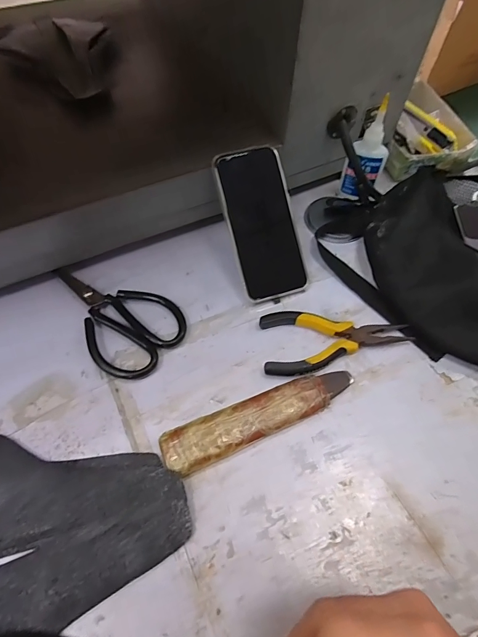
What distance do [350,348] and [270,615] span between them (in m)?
0.236

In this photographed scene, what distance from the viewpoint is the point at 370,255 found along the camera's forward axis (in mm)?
439

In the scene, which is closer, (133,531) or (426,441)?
(133,531)

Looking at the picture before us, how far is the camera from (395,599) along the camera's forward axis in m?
0.203

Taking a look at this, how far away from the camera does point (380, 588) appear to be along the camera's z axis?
289mm

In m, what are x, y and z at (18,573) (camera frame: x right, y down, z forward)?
(-0.168, 0.193, 0.285)

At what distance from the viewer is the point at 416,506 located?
1.046 feet

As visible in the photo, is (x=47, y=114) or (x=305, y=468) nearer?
(x=305, y=468)

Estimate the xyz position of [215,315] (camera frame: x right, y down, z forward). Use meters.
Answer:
(-0.026, -0.004, 0.420)

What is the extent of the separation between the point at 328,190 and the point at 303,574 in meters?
0.452

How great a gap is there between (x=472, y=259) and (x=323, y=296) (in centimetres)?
15.6

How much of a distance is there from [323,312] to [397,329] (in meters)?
0.081

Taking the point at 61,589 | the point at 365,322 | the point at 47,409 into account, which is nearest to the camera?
the point at 61,589

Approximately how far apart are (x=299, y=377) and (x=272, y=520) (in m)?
0.127

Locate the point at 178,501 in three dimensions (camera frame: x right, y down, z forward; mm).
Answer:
(-50, 152, 312)

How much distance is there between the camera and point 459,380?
37.9 centimetres

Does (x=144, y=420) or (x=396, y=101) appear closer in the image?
(x=144, y=420)

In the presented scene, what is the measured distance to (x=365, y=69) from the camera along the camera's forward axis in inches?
16.34

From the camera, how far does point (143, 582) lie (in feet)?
0.947

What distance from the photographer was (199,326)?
411 millimetres

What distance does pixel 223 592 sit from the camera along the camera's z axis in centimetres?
28.7

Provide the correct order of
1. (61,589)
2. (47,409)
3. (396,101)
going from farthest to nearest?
(396,101)
(47,409)
(61,589)

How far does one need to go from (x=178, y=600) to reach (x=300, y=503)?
0.119 m
